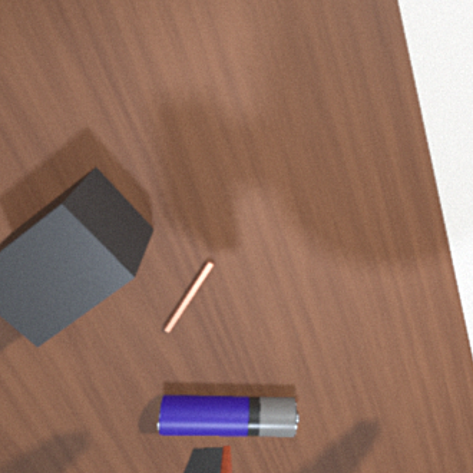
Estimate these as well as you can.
wrist-cam fingertip alignment to the block near x=63, y=260: Left by 9.1 cm and up by 3.4 cm
lateral correction for the battery near x=228, y=416: Left by 5.3 cm
TCP move to the driver bit near x=189, y=295 (L/R, U/D, F/B): Left by 6.4 cm, up by 0.4 cm and forward by 6.7 cm
TCP lateral offset to the point at x=225, y=123: Left by 5.0 cm
the block near x=63, y=260 depth value: 14.0 cm
